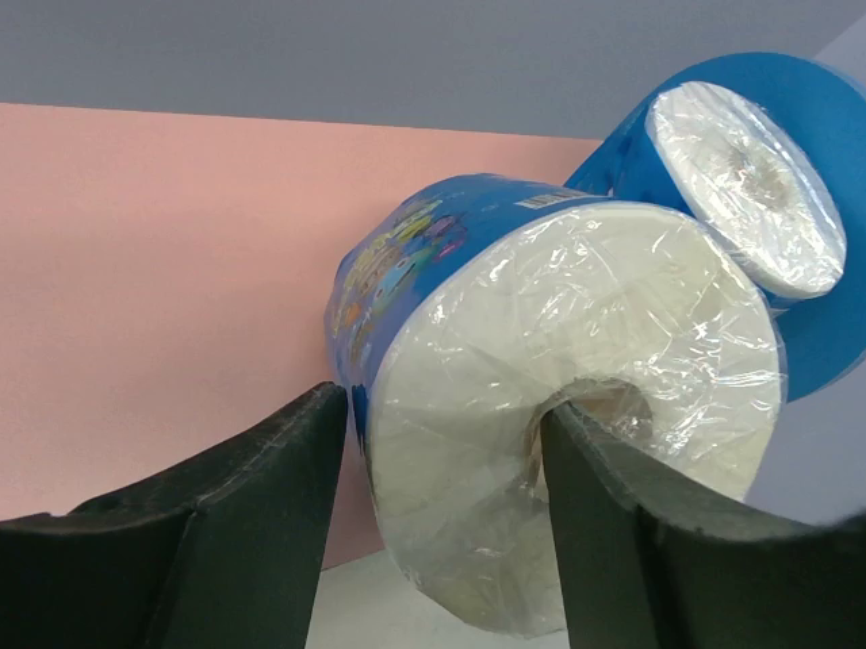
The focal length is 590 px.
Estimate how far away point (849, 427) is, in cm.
69.4
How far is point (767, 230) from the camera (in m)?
0.229
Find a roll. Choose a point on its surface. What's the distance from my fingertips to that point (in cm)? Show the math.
Where the fingertips would meet: pixel (440, 398), depth ≈ 14.9 cm
Roll: pixel (533, 294), depth ≈ 12.3 cm
Forward = object depth - fingertip depth = 12.3 - 14.9 = -2.6 cm
Right of the fingertips ≈ 2.0 cm
Down from the fingertips ≈ -2.5 cm
Straight-line distance = √(forward² + right² + down²) = √((-2.6)² + 2.0² + (-2.5)²) = 4.1 cm
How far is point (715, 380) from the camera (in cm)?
14.0
